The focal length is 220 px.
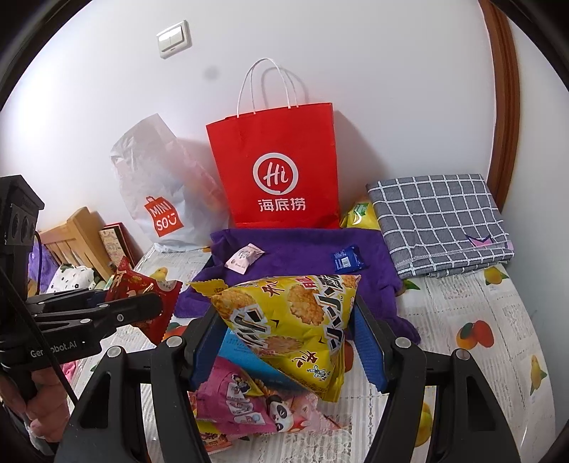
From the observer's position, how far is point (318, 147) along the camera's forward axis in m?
0.346

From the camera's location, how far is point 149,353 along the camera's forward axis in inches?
2.53

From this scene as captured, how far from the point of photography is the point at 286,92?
0.381 metres

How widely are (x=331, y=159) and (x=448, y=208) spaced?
0.292 meters

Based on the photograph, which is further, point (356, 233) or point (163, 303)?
point (356, 233)

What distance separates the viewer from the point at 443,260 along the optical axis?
317mm

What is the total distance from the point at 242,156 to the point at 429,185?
404mm

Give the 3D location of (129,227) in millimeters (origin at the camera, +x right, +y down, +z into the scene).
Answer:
(-618, -59, 688)

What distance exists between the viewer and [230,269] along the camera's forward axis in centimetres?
41.9

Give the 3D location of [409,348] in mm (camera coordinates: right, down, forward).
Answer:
(44, 39, 65)

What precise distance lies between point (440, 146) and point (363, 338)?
0.527 m

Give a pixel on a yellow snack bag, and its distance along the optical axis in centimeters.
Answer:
[292, 321], 8.5 centimeters

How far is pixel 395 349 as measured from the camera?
0.215ft

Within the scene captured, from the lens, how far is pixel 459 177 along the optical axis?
39.4 centimetres

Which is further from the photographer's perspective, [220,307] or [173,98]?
[173,98]

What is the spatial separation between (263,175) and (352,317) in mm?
339

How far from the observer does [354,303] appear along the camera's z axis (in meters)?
0.101

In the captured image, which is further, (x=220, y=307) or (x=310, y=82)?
(x=310, y=82)
